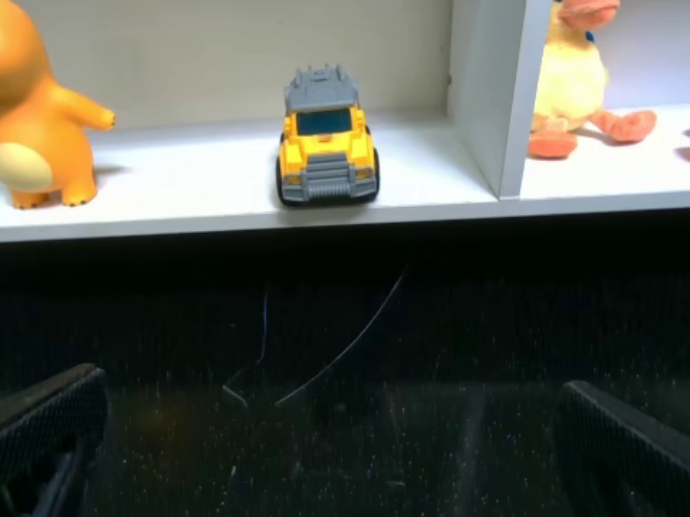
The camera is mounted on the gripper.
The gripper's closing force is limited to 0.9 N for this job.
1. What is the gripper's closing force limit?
0.9 N
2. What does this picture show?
A white shelf holds an orange figure, a yellow and grey toy truck and a yellow plush toy with orange feet, above a dark speckled surface with two black gripper fingers at the edges.
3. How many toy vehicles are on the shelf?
There is one toy vehicle on the shelf.
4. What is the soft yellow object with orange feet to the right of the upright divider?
It is a plush toy that looks like a duck.
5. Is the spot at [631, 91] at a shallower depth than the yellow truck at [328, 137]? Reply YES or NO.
NO
